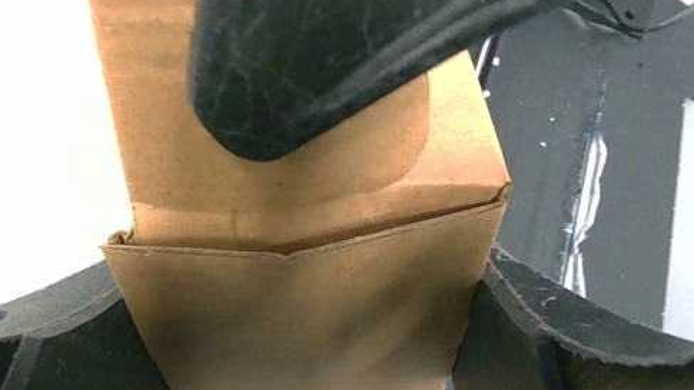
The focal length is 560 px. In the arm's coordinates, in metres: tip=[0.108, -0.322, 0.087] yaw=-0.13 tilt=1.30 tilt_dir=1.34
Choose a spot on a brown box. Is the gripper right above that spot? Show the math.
Brown box: pixel (298, 287)
Going straight down, the gripper lands at: (329, 222)
Gap right in the image ≈ -0.020 m
Gap up in the image ≈ -0.027 m
Image right, in the arm's axes = (cos(yaw), sin(yaw)) = (cos(-0.13), sin(-0.13)) = (0.992, -0.130)
Image up, in the arm's axes = (-sin(yaw), cos(yaw)) = (0.130, 0.992)
Move = gap right × image right + gap up × image up = -0.020 × (0.992, -0.130) + (-0.027) × (0.130, 0.992) = (-0.023, -0.024) m
Goal = tip + move = (0.108, -0.322) + (-0.023, -0.024) = (0.085, -0.346) m
Length of the move = √((-0.023)² + (-0.024)²) = 0.033 m
Lined up (within 0.02 m)? 0.033 ≥ 0.02, so no
